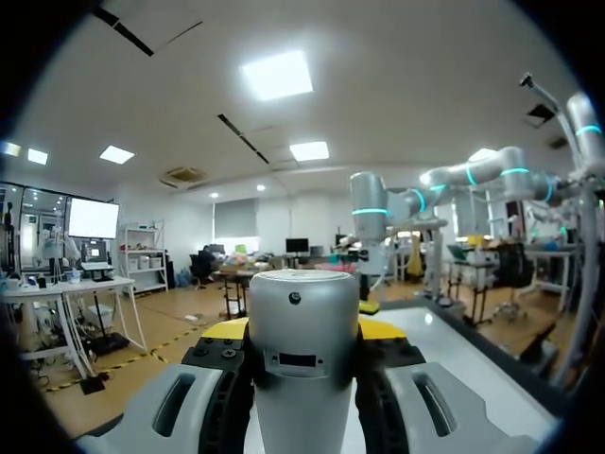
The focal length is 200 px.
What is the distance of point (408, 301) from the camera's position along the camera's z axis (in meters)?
0.723

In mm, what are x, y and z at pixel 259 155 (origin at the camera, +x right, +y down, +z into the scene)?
(-848, -1395, 3304)

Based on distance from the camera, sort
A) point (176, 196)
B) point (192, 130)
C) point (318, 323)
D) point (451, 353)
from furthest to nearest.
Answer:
point (176, 196) > point (192, 130) > point (451, 353) > point (318, 323)

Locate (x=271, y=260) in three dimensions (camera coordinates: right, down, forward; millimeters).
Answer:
(-875, 656, 4876)

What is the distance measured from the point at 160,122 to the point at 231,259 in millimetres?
2086

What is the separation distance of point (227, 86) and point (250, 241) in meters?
4.168

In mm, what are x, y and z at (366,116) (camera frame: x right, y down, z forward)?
(793, -1575, 2278)

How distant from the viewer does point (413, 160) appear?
11.561 ft

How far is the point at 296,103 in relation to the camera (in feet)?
6.609

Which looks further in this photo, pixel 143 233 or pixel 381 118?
pixel 143 233

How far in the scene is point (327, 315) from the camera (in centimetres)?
7.2

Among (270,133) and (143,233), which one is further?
(143,233)

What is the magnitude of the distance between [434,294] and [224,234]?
5213 millimetres

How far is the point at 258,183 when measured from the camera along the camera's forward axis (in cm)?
449.0

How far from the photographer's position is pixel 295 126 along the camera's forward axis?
2.520 m

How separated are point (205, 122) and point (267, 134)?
0.951m

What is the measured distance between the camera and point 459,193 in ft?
13.555

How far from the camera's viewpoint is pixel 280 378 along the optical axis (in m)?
0.068

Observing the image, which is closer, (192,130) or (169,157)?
(192,130)

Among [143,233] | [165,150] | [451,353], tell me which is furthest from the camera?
[143,233]

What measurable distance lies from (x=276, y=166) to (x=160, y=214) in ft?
10.487

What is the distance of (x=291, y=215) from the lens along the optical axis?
520.6cm

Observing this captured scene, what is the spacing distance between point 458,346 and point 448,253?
7.853ft
